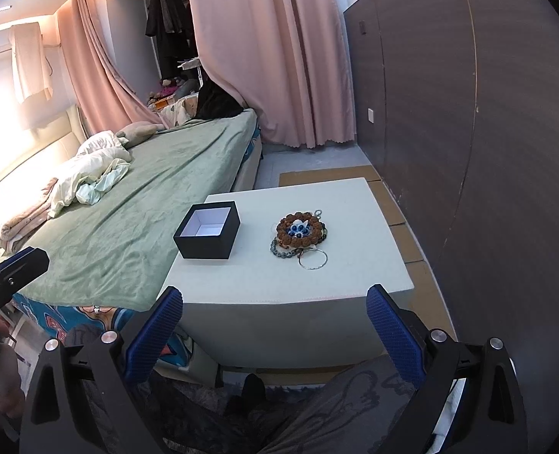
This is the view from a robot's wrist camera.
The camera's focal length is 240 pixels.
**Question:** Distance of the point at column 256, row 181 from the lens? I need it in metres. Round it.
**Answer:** Around 1.66 metres

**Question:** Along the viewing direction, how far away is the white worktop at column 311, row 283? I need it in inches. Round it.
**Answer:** Around 15 inches

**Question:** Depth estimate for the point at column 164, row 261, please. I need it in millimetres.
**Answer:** Around 465 millimetres

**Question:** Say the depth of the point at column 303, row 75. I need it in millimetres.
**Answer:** Around 1484 millimetres

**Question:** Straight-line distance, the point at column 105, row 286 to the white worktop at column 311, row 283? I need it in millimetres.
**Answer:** Around 458 millimetres

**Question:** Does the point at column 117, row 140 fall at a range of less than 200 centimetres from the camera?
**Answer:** Yes

